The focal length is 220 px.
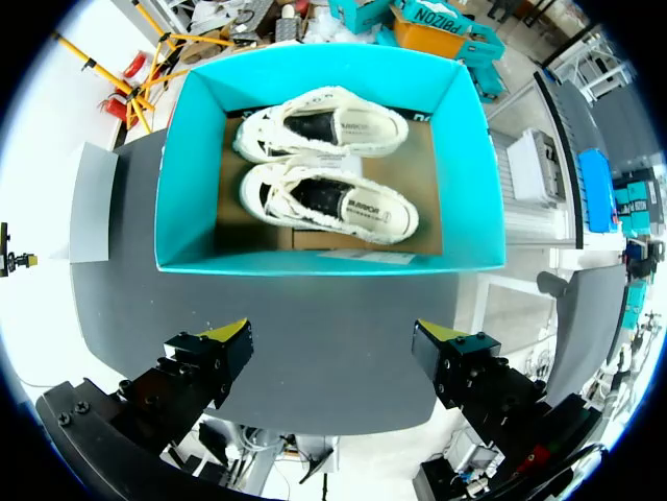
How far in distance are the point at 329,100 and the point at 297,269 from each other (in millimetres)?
226

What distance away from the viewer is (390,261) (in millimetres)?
242

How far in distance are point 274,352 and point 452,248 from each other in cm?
34.8

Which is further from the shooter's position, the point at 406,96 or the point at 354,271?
the point at 406,96

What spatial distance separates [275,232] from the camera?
0.342 meters

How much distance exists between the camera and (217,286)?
1.143 feet

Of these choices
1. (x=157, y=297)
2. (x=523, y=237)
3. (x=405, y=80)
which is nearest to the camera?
(x=405, y=80)

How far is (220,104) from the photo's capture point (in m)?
0.285

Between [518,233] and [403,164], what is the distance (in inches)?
47.74

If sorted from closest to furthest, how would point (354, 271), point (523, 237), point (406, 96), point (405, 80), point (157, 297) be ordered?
point (354, 271)
point (405, 80)
point (406, 96)
point (157, 297)
point (523, 237)

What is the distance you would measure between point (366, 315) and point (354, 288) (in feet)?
0.167

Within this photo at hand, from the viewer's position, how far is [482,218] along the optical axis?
235 millimetres

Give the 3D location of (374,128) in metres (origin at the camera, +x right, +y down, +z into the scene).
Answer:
(0.061, -0.187, 0.307)

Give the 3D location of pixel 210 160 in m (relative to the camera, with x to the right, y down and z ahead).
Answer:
(-0.205, -0.143, 0.297)

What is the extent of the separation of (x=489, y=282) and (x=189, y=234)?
1203 mm

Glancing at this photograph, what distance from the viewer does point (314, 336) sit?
1.151ft

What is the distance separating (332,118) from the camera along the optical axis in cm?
25.2

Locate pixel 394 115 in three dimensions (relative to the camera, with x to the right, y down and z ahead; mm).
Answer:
(90, -203, 285)

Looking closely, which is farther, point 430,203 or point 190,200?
point 430,203

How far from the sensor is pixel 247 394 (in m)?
0.350

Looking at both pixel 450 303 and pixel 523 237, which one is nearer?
pixel 450 303

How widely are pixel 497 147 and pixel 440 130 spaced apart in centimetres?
119.6

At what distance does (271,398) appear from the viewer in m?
0.351
